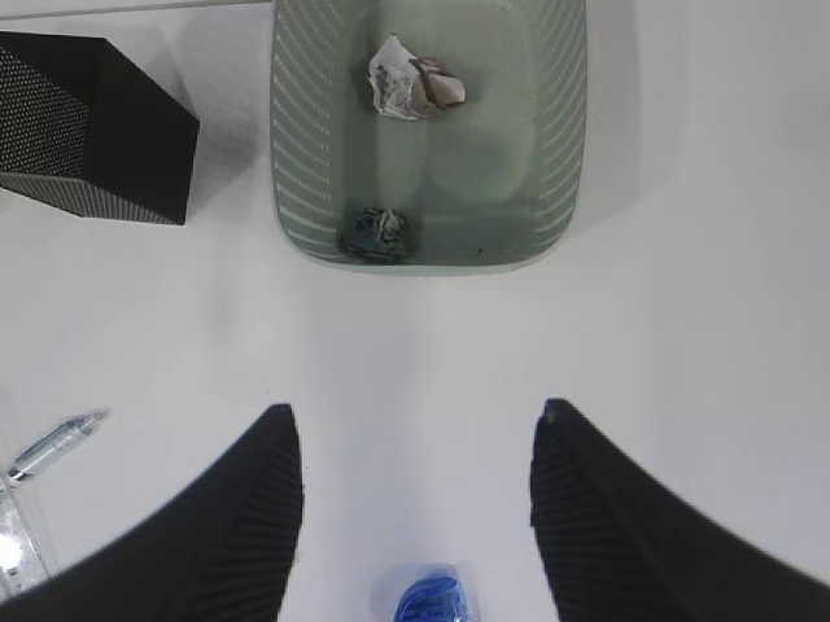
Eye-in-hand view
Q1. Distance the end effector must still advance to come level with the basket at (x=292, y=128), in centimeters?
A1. Something like 25.4cm.

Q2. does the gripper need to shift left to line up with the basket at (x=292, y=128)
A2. yes

